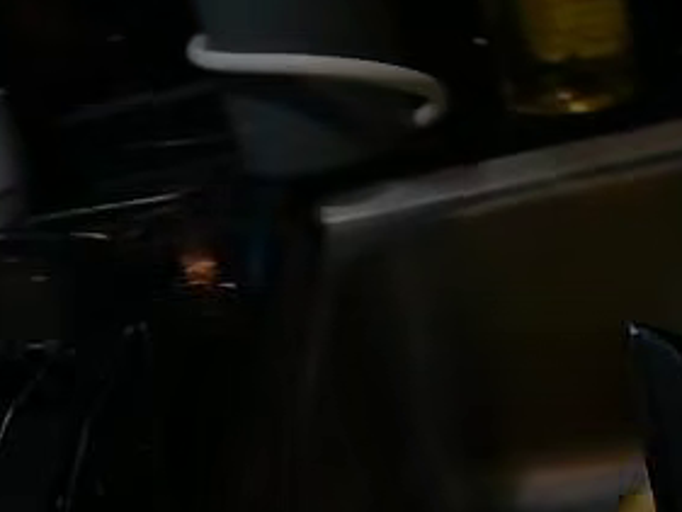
Camera-to-spot at pixel (x=438, y=316) range? Answer in cm.
52.2 cm

What distance separates the spot at pixel (x=527, y=484) from the camera? Answer in cm.
53.5 cm

Who is nearer to the camera, the spot at pixel (x=95, y=105) or the spot at pixel (x=382, y=175)?
the spot at pixel (x=382, y=175)

Report the depth value at the spot at pixel (x=537, y=57). Answer in cm.
54.2 cm

So how far away from us is the spot at pixel (x=491, y=391) in this picture? Answer in cm.
53.2 cm

Please report the distance between the lens and the spot at pixel (x=256, y=365). Answer in cm.
34.9 cm

Distance between the spot at pixel (x=382, y=175) and the spot at pixel (x=537, y=57) please
Answer in cm.
10.8 cm

